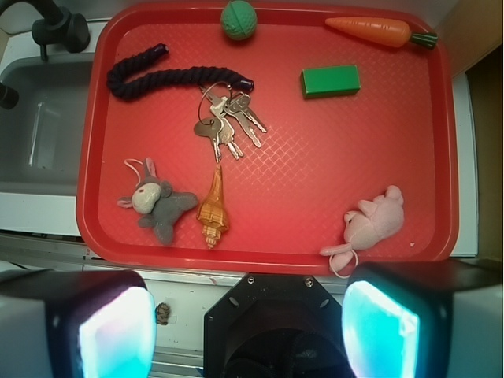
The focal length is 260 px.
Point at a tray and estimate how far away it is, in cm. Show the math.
Position in the image: (333, 151)
Edges: (84, 130), (455, 145)
Size in pixels = √((455 - 84)² + (145 - 130)²) = 371 px
Actual size ≈ 40.8 cm
Depth = focal length × actual size / size in pixels = 260 × 40.8 / 371 = 28.6 cm
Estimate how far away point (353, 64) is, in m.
0.291
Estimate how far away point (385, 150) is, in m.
0.281
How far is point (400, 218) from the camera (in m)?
0.254
